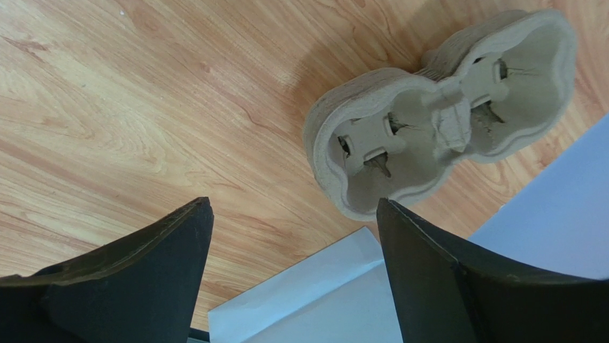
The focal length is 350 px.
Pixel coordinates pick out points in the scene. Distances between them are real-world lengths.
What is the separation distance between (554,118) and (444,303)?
27.4 centimetres

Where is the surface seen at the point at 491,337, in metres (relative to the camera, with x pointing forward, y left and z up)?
(0.066, -0.035, -0.031)

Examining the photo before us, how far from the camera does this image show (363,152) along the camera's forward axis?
296 millimetres

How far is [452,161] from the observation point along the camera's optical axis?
0.892ft

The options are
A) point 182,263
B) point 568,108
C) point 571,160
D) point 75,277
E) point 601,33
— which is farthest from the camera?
point 571,160

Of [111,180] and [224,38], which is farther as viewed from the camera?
[111,180]

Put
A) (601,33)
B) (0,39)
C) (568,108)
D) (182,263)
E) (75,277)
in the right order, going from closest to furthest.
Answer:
(75,277) < (182,263) < (0,39) < (601,33) < (568,108)

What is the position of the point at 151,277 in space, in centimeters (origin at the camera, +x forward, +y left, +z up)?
(8.7, 3.9, -2.7)

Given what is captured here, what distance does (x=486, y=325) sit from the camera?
65 millimetres

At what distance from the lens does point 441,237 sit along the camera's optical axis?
96mm

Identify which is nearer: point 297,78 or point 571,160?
point 297,78

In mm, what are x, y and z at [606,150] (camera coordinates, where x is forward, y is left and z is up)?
(472, -409, 29)

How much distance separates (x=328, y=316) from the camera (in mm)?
341

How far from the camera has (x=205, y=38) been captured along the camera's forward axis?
0.814ft

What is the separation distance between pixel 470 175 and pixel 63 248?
0.433 meters

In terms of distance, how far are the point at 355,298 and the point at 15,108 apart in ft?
1.067

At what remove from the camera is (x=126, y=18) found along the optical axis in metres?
0.226

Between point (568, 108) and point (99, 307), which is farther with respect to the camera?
point (568, 108)

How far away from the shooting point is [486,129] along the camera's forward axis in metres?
0.294

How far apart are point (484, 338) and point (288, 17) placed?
246mm

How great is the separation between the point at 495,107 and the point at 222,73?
235mm

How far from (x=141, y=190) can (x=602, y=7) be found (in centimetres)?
47.4

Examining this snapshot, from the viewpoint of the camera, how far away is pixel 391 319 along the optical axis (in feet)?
1.052
